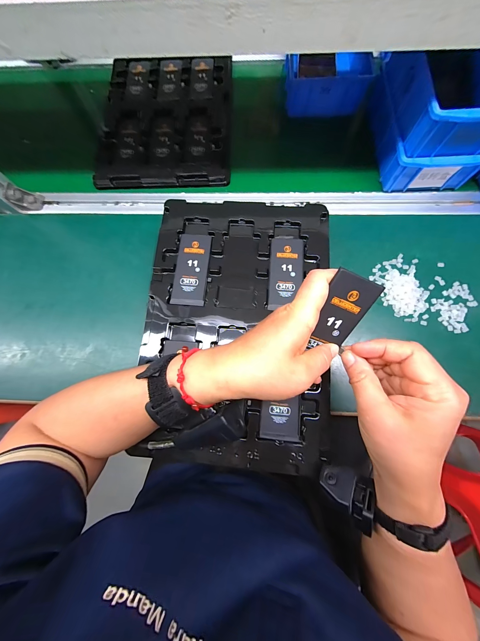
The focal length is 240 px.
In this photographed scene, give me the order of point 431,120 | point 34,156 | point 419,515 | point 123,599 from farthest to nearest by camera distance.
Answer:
point 34,156 → point 431,120 → point 419,515 → point 123,599

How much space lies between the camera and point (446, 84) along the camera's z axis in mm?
380

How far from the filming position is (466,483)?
0.55 m

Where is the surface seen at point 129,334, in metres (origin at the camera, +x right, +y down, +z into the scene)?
(-0.162, 0.021, 0.354)

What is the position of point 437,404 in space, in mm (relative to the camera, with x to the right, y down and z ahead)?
(139, 59, 171)

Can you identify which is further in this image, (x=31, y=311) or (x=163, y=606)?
(x=31, y=311)

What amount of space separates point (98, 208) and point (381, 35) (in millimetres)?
418

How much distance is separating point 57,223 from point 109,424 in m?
0.37

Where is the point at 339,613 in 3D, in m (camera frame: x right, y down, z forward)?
(0.077, 0.225, 0.186)

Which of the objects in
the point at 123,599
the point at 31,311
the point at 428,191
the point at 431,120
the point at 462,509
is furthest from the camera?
the point at 462,509

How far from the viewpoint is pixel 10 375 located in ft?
1.12

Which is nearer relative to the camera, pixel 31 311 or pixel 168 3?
pixel 168 3

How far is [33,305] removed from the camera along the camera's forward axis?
36.0cm

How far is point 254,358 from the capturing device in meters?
0.18

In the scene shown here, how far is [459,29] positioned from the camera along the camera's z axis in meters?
0.21

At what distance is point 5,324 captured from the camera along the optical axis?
356mm

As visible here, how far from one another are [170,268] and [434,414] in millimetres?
308

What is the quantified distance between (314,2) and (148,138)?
0.32 meters

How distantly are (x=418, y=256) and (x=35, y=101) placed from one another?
0.73 meters

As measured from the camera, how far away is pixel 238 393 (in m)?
0.18

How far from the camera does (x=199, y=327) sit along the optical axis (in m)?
0.30

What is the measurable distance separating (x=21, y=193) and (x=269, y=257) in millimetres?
423

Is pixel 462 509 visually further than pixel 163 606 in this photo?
Yes
